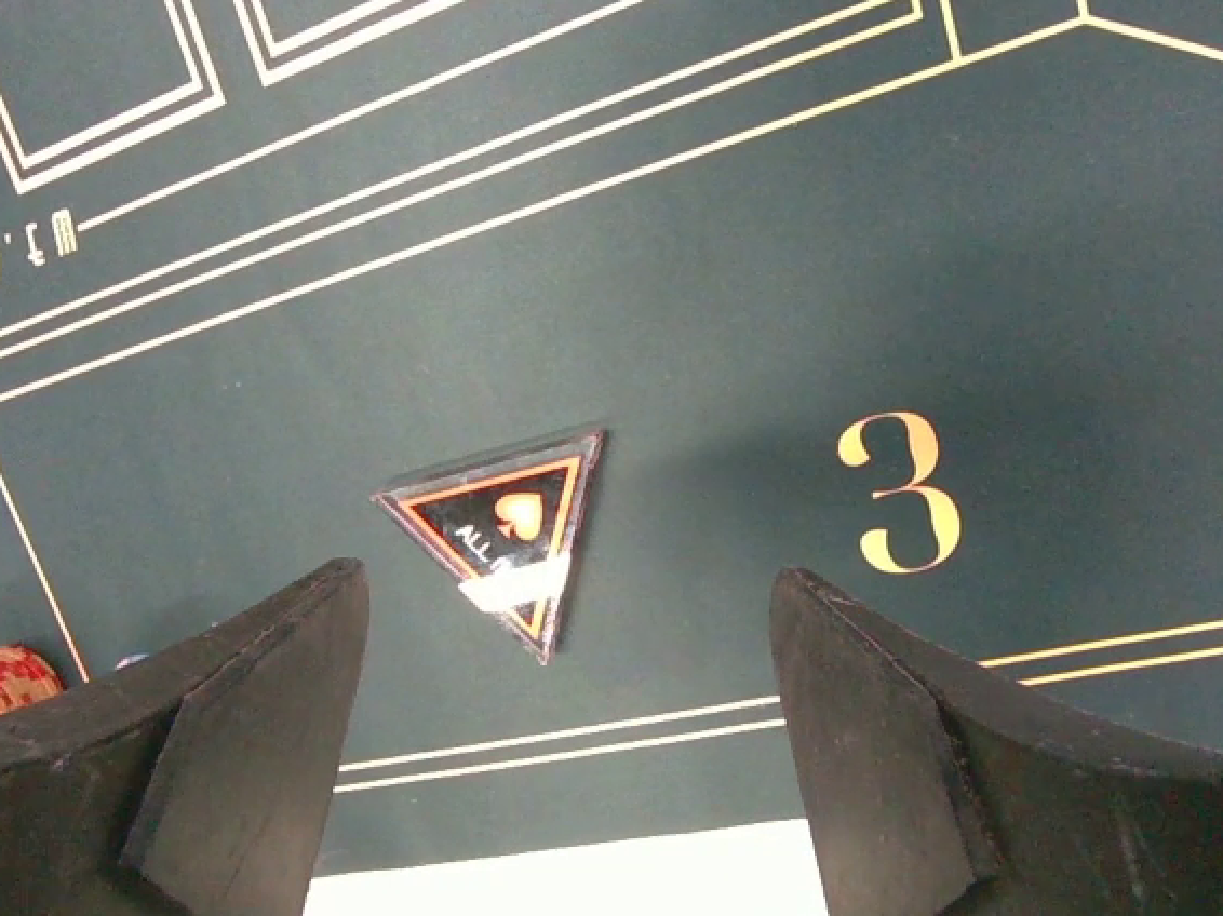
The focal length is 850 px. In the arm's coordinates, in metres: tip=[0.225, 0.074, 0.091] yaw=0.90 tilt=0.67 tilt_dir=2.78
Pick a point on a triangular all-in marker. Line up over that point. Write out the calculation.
Triangular all-in marker: at (506, 528)
Where the gripper would land: (649, 465)
Gap right in the picture: about -0.039 m
Gap up in the picture: about -0.020 m
Picture right, in the arm's axes = (cos(yaw), sin(yaw)) = (cos(0.90), sin(0.90)) = (0.622, 0.783)
Picture up, in the arm's axes = (-sin(yaw), cos(yaw)) = (-0.783, 0.622)
Move = gap right * picture right + gap up * picture up = -0.039 * (0.622, 0.783) + (-0.020) * (-0.783, 0.622) = (-0.009, -0.043) m
Goal = tip + move = (0.225, 0.074) + (-0.009, -0.043) = (0.216, 0.031) m
Length of the move = sqrt((-0.009)^2 + (-0.043)^2) = 0.044 m
Lined up already (within 0.02 m)? 0.044 >= 0.02, so no
